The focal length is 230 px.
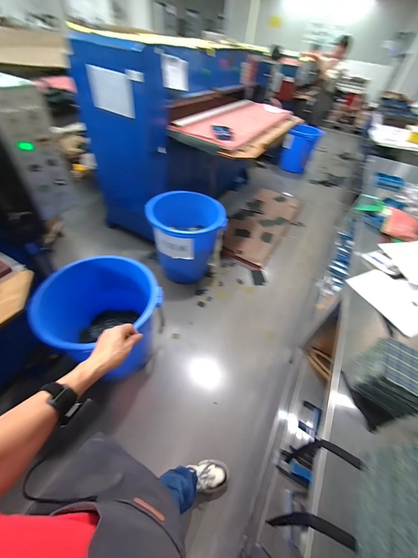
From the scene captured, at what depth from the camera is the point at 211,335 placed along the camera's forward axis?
180.7 centimetres

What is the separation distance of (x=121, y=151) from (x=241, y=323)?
1810mm

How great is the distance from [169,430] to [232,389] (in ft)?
1.491

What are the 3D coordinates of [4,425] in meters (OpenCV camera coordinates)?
(-0.289, 0.207, 0.323)

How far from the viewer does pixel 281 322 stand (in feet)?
5.654

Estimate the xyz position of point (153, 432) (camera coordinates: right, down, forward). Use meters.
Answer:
(-0.315, 0.870, 1.293)

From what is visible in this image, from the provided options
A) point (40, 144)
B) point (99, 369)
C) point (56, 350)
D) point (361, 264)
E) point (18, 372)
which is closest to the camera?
point (99, 369)

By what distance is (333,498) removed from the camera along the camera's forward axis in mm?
542

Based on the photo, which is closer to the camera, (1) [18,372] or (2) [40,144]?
(2) [40,144]

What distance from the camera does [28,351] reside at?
4.253ft

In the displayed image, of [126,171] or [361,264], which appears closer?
[361,264]

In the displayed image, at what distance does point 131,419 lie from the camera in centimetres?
129.0

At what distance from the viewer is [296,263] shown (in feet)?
8.211

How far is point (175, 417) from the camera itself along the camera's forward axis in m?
1.374

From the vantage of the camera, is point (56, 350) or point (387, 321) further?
point (56, 350)

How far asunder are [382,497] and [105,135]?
8.128ft

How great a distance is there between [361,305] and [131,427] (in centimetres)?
132.8

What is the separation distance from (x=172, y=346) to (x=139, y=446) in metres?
0.626

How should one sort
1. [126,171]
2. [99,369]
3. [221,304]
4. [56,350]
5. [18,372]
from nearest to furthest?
[99,369] < [18,372] < [56,350] < [221,304] < [126,171]

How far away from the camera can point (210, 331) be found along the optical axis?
1.823 meters

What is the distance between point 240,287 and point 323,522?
157.4cm

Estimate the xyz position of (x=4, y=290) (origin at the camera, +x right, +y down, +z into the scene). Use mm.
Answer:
(-598, 32, 667)

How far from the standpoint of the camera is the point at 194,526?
104.8 centimetres
